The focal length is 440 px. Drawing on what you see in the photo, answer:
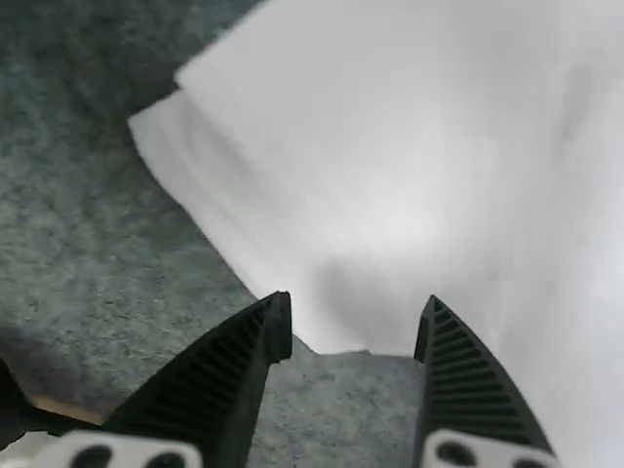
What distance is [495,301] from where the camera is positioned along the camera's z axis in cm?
16.4

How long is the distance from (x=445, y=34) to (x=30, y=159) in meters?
0.134

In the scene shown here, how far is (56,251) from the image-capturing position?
0.158 meters

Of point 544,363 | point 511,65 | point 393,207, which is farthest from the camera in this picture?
point 544,363

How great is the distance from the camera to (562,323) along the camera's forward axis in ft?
0.550

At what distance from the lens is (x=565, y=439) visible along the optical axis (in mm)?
197

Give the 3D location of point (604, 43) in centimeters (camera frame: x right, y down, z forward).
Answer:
(8.0, -5.4, 12.4)

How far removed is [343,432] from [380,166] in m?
0.125

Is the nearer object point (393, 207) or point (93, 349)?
point (393, 207)

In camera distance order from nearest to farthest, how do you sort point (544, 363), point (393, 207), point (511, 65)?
1. point (511, 65)
2. point (393, 207)
3. point (544, 363)

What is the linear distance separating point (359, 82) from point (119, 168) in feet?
0.269

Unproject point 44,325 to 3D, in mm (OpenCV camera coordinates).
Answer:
(-110, 36, 175)

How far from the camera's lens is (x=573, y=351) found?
174 millimetres

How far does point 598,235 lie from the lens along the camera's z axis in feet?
0.493

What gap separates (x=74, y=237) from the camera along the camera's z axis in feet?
0.511

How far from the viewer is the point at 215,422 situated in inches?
3.29

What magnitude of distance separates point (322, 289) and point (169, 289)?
0.189 ft

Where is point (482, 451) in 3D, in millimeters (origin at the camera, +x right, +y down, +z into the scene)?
(26, 35, 71)

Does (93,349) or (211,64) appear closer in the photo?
(211,64)

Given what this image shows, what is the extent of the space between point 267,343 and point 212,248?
55 millimetres

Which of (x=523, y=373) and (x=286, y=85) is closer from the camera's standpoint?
(x=286, y=85)

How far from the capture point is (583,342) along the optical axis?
6.77 inches

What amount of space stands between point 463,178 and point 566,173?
0.106 feet
